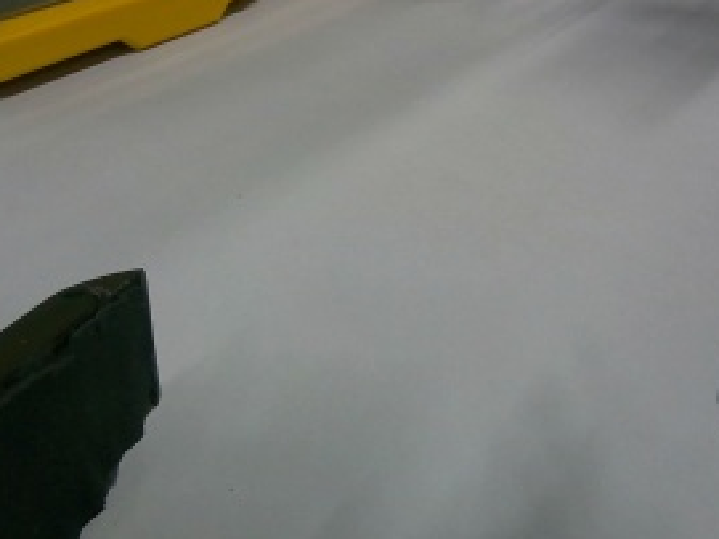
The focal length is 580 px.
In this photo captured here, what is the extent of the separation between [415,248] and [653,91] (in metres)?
0.18

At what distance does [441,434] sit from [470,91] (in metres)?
0.18

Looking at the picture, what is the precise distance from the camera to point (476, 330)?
17.7 centimetres

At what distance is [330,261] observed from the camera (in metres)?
0.19

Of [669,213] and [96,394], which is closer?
[96,394]

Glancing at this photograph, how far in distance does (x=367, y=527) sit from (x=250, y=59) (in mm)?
226

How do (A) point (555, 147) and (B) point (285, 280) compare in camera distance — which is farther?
(A) point (555, 147)

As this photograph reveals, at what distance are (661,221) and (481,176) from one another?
2.82 inches

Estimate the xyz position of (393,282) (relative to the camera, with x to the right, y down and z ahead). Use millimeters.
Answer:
(11, 4, 188)

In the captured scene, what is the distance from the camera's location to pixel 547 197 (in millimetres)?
223

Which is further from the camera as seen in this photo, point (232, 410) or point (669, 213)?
point (669, 213)

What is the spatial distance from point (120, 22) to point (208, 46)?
4.1 cm

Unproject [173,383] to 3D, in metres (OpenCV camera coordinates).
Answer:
(-0.050, 0.031, 0.158)

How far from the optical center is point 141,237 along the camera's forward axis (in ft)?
0.64

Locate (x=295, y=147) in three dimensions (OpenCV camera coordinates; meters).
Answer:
(-0.025, -0.049, 0.235)

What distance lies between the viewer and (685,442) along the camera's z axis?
0.15 m

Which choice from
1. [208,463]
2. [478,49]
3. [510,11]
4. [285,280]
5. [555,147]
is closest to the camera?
[208,463]

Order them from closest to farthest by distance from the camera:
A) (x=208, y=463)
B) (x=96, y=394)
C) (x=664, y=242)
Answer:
(x=96, y=394)
(x=208, y=463)
(x=664, y=242)

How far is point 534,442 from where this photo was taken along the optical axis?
15.2 cm

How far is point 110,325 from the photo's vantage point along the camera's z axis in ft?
0.26

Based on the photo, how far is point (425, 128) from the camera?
0.821 ft

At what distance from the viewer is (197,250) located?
0.19m
